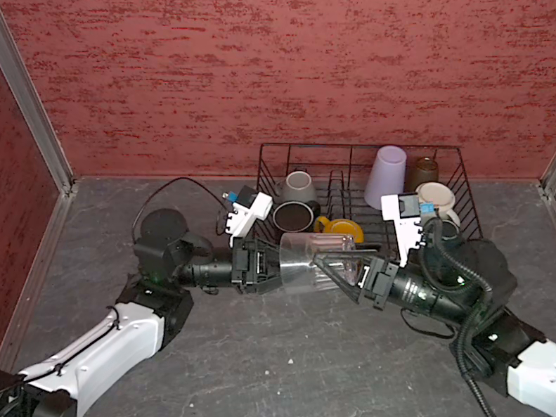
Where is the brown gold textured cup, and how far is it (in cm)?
(426, 169), 112.9 cm
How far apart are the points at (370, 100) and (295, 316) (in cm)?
48.7
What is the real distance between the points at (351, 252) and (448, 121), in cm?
64.8
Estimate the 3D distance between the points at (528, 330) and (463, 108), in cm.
65.8
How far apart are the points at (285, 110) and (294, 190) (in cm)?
18.8
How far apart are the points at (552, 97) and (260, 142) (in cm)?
64.9
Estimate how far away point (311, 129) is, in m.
1.154
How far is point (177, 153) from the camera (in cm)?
122.0
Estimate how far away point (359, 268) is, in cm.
70.5
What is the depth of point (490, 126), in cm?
115.7
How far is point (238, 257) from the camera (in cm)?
66.2
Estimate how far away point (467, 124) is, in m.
1.151
